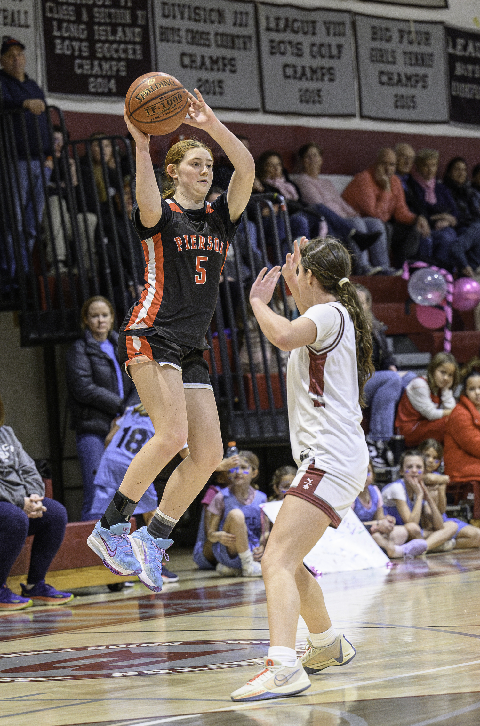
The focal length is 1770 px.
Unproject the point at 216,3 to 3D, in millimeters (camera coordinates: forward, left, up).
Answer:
(19665, 261, 4002)

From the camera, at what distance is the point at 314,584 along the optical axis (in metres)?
6.07

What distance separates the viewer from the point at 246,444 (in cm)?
1342

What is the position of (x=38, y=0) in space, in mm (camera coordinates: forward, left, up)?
(17420, 1984, 3570)

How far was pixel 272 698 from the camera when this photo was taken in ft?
17.4

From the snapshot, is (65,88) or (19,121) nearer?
(19,121)

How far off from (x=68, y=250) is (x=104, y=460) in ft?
6.90

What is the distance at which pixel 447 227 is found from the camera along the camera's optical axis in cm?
2043

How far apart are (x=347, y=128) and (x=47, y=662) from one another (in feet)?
51.0

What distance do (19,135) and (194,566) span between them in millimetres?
3949

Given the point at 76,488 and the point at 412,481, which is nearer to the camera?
the point at 412,481

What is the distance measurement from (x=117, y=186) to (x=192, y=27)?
472 centimetres

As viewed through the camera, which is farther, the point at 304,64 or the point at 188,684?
the point at 304,64

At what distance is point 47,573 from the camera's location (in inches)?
459

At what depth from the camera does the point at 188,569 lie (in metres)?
13.6

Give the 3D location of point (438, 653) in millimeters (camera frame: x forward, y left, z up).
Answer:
(6226, -699, -1024)

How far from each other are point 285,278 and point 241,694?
1680 millimetres

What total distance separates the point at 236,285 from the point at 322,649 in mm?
8871

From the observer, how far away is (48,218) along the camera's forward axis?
13282 millimetres

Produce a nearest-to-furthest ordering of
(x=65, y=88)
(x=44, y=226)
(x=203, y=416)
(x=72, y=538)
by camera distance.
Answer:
(x=203, y=416), (x=72, y=538), (x=44, y=226), (x=65, y=88)

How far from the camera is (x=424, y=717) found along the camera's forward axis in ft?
14.9

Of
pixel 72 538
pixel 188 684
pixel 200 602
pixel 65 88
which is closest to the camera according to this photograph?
pixel 188 684

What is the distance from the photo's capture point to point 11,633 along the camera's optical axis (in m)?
8.65
